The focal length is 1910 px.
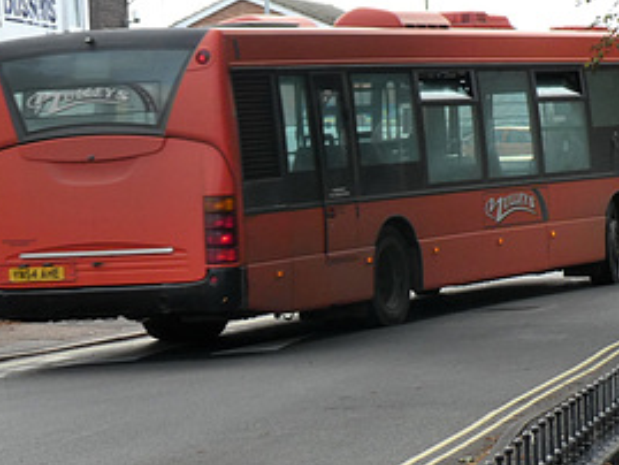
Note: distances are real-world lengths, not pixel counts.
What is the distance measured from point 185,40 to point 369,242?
10.6ft

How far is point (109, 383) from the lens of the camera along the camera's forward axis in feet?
51.5

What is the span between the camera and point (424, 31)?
68.1 ft

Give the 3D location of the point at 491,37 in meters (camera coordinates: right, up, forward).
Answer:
(2.07, 2.22, 21.70)

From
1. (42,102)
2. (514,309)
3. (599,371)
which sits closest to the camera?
(599,371)

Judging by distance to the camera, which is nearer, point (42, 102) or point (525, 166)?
point (42, 102)

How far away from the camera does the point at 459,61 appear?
2108cm

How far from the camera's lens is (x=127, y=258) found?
672 inches

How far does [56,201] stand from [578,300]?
711cm

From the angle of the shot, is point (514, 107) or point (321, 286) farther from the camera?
point (514, 107)

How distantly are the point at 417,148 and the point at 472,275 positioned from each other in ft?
5.59

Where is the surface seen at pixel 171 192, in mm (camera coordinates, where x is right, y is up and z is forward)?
(-1220, 357, 17018)

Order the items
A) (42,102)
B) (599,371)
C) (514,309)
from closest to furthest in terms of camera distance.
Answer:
(599,371)
(42,102)
(514,309)

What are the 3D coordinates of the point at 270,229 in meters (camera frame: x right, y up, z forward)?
(-0.36, 0.03, 17.58)

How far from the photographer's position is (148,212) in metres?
17.1

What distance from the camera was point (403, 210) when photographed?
19851mm

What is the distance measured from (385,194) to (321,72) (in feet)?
5.12

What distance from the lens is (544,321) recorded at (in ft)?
63.0

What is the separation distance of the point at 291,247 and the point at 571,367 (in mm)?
3689

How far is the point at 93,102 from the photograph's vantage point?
1738cm

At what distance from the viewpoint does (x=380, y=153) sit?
19537 mm

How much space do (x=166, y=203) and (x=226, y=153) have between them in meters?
0.69

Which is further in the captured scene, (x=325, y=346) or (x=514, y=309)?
(x=514, y=309)
